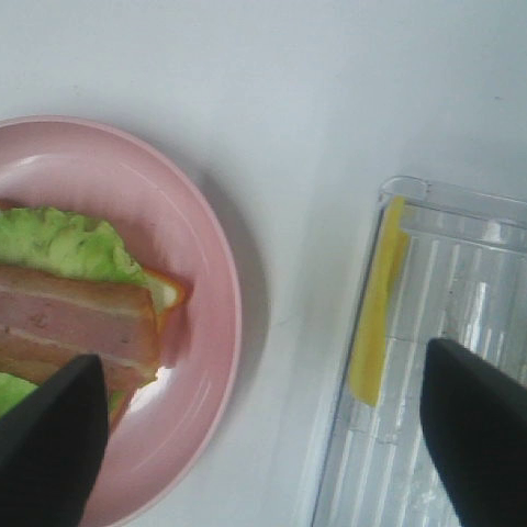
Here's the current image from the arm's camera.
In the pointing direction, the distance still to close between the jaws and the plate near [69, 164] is 18.6 centimetres.
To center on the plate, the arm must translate left.
